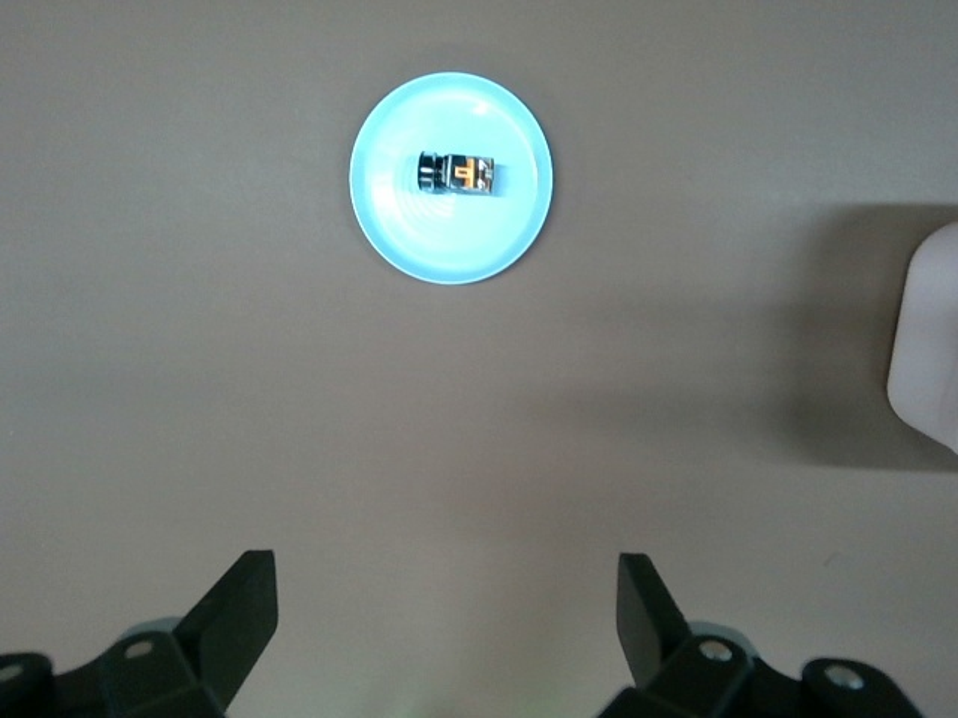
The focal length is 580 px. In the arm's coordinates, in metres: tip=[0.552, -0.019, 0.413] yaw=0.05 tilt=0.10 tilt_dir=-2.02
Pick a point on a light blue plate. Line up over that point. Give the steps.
Light blue plate: pixel (440, 238)
Spot straight below the gripper: (492, 355)
Error right in the picture: about -0.046 m
Error up in the picture: about 0.114 m
Picture right, in the arm's axes = (cos(yaw), sin(yaw)) = (cos(0.05), sin(0.05)) = (0.999, 0.050)
Picture up, in the arm's axes = (-sin(yaw), cos(yaw)) = (-0.050, 0.999)
Move = error right * picture right + error up * picture up = -0.046 * (0.999, 0.050) + 0.114 * (-0.050, 0.999) = (-0.052, 0.112) m
Target = tip + move = (0.552, -0.019) + (-0.052, 0.112) = (0.500, 0.093) m
Distance to move = sqrt((-0.052)^2 + 0.112^2) = 0.123 m
Lined up already (within 0.02 m)? 0.123 >= 0.02, so no
